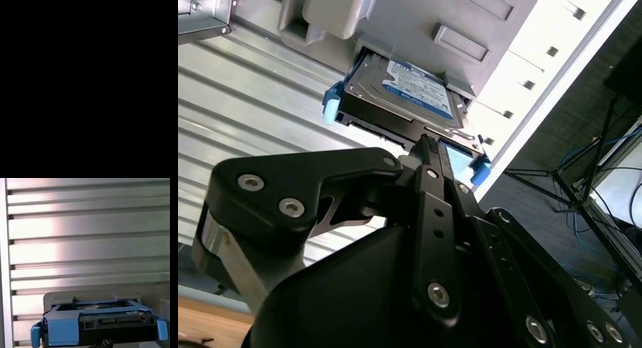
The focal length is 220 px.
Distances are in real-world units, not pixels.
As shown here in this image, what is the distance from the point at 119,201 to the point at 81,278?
13.5cm

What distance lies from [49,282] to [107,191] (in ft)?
0.559

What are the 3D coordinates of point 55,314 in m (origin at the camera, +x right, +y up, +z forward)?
(-0.029, -0.051, 0.220)

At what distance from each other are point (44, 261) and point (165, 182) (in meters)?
0.227

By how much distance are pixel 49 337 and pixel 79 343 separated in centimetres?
2.6

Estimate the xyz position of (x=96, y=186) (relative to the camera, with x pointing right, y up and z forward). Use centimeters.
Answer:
(1.8, 12.0, 35.5)

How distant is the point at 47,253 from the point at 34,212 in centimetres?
6.7

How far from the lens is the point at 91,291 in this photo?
1.125 feet

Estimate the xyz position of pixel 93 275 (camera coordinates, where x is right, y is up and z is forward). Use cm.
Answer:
(1.3, -2.0, 34.9)

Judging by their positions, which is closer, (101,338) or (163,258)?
(101,338)

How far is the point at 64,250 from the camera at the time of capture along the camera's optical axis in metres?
0.351

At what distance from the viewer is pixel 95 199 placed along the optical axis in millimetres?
354

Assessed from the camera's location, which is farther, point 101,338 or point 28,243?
point 28,243

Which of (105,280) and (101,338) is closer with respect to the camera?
(101,338)

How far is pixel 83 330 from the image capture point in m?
0.192

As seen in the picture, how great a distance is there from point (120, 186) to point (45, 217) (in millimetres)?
129

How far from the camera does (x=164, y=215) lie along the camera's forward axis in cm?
35.2

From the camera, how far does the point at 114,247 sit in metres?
0.351

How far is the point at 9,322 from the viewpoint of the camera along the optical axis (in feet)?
1.136

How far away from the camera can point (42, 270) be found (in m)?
0.351

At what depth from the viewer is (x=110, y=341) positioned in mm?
174
